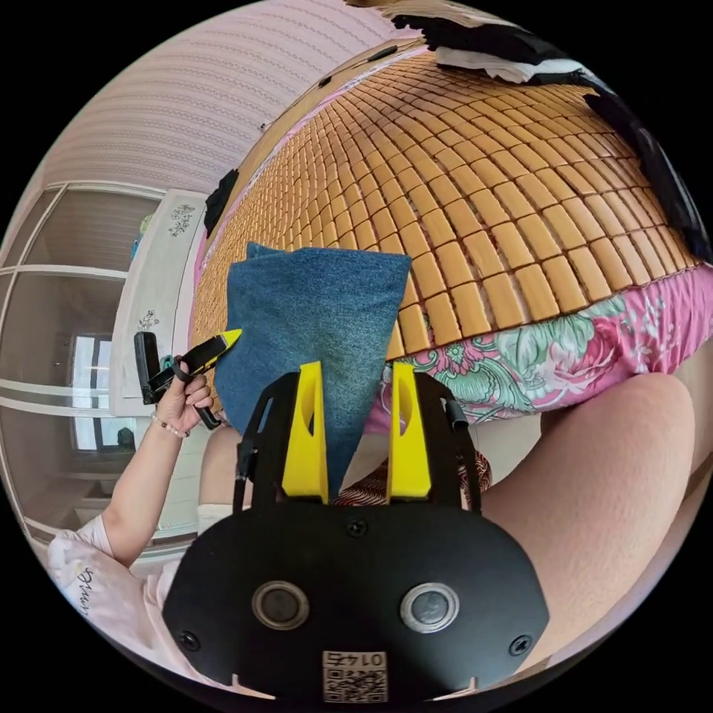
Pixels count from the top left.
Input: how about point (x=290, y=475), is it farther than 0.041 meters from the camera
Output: Yes.
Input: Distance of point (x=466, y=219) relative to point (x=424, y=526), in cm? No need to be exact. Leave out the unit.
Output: 21
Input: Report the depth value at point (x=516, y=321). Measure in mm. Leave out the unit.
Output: 122
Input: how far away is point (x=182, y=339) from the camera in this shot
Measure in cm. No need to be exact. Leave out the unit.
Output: 112
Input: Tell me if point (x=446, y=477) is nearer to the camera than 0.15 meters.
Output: Yes.
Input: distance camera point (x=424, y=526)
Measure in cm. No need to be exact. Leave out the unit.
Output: 4
